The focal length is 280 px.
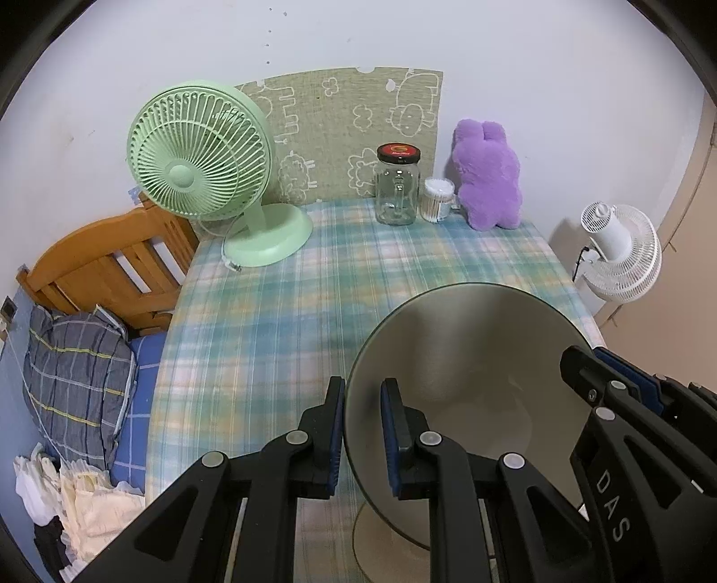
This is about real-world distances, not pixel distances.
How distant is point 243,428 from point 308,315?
176 millimetres

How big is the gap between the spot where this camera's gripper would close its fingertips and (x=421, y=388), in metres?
0.04

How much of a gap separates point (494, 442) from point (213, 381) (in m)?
0.33

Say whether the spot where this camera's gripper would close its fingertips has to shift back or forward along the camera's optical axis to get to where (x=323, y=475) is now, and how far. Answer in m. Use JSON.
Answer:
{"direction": "back", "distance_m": 0.064}

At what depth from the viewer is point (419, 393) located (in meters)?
0.14

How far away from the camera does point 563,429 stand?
105 mm

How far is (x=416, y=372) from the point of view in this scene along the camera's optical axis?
0.459ft

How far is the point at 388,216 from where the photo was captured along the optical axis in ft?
1.53

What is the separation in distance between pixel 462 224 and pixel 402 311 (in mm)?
436

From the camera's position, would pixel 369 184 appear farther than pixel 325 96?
Yes

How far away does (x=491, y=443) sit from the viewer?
0.14 m

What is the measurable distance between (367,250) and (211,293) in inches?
10.68

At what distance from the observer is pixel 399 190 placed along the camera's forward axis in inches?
15.93

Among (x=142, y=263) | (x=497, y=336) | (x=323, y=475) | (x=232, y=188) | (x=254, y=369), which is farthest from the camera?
(x=142, y=263)

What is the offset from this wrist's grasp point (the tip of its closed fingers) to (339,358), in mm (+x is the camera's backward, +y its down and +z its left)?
(-208, 22, 27)

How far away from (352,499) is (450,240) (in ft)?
1.40

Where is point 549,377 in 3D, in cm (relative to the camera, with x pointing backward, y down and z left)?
(-12.2, 3.5, -10.2)

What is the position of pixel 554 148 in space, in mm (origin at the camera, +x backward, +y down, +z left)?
(-442, -386, -454)

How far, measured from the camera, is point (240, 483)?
6.2 cm

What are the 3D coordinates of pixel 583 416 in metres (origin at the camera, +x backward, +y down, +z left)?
(-0.095, 0.050, -0.108)

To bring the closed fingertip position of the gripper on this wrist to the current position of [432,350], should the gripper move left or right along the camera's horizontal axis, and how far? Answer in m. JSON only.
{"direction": "right", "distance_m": 0.037}

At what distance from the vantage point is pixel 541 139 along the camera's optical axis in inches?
16.84

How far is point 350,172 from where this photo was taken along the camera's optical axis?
0.51 metres

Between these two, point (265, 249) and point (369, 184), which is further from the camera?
point (369, 184)

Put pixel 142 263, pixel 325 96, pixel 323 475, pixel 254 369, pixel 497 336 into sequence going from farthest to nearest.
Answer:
pixel 142 263 → pixel 325 96 → pixel 254 369 → pixel 497 336 → pixel 323 475

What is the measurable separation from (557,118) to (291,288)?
0.67m

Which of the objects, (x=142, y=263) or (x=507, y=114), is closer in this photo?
(x=507, y=114)
